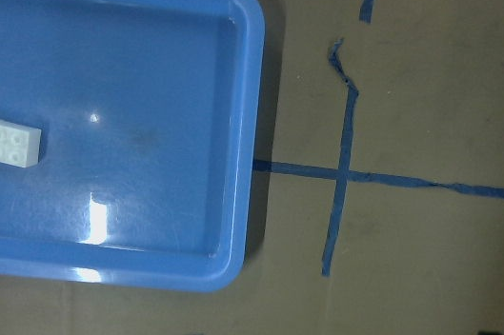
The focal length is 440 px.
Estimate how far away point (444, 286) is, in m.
0.434
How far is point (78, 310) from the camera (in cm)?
43.1
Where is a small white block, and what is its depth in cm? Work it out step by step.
Position in the image: (19, 140)
Edges: (16, 164), (20, 125)
Apparent size = √((20 - 16)² + (164 - 125)²) = 39 px
Real size ≈ 3.4 cm
Distance = focal length · real size / apparent size = 440 · 3.4 / 39 = 38.4 cm
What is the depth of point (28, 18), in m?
0.369
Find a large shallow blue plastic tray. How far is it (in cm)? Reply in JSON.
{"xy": [131, 62], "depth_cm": 38.0}
